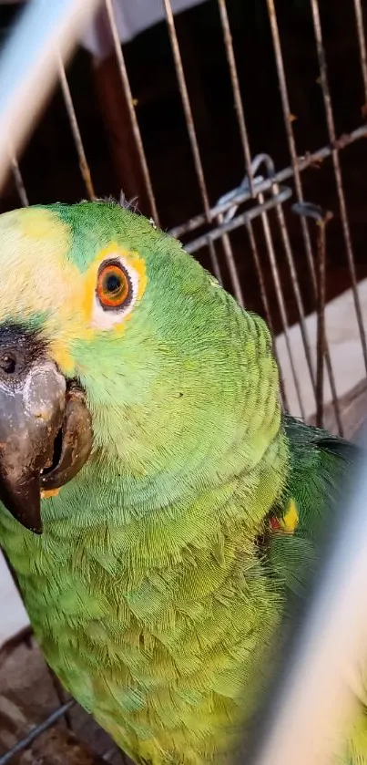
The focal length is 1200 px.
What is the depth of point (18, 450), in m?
0.23
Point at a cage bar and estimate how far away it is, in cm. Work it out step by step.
Pixel: (76, 132)
Endpoints: (59, 56), (92, 198)
Size in pixels = sqrt((92 - 59)^2 + (198 - 56)^2) = 146 px
Actual size ≈ 3.9 cm
Distance from the camera = focal length * actual size / size in pixels = 1200 * 3.9 / 146 = 32.1 cm
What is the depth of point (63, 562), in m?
0.27
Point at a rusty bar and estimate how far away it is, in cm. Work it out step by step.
Pixel: (280, 298)
Endpoints: (260, 194), (302, 418)
Size in pixels = sqrt((302 - 260)^2 + (418 - 194)^2) = 228 px
Actual size ≈ 8.0 cm
Distance from the camera = focal length * actual size / size in pixels = 1200 * 8.0 / 228 = 42.1 cm
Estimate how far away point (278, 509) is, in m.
0.29
